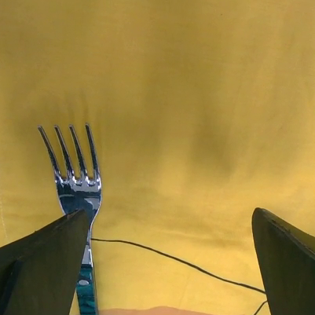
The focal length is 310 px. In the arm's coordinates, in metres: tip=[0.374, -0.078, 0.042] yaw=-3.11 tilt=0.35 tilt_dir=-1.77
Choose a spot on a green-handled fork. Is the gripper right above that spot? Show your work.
Green-handled fork: pixel (79, 199)
Where the gripper would land: (165, 189)
Offset right in the image ~ -0.047 m
Offset up in the image ~ -0.003 m
Image right, in the arm's axes = (cos(yaw), sin(yaw)) = (cos(-3.11), sin(-3.11)) = (-1.000, -0.032)
Image up, in the arm's axes = (-sin(yaw), cos(yaw)) = (0.032, -1.000)
Move = offset right * image right + offset up * image up = -0.047 * (-1.000, -0.032) + (-0.003) * (0.032, -1.000) = (0.047, 0.005) m
Goal = tip + move = (0.374, -0.078) + (0.047, 0.005) = (0.421, -0.073) m
Distance to move = sqrt(0.047**2 + 0.005**2) = 0.047 m
Lined up (within 0.02 m)? 0.047 >= 0.02, so no
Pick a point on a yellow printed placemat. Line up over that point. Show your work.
Yellow printed placemat: pixel (225, 81)
Where the gripper would land: (165, 189)
Offset right in the image ~ 0.028 m
Offset up in the image ~ 0.058 m
Image right, in the arm's axes = (cos(yaw), sin(yaw)) = (cos(-3.11), sin(-3.11)) = (-1.000, -0.032)
Image up, in the arm's axes = (-sin(yaw), cos(yaw)) = (0.032, -1.000)
Move = offset right * image right + offset up * image up = 0.028 * (-1.000, -0.032) + 0.058 * (0.032, -1.000) = (-0.026, -0.059) m
Goal = tip + move = (0.374, -0.078) + (-0.026, -0.059) = (0.348, -0.137) m
Distance to move = sqrt((-0.026)**2 + (-0.059)**2) = 0.064 m
Already lined up (within 0.02 m)? 0.064 >= 0.02, so no
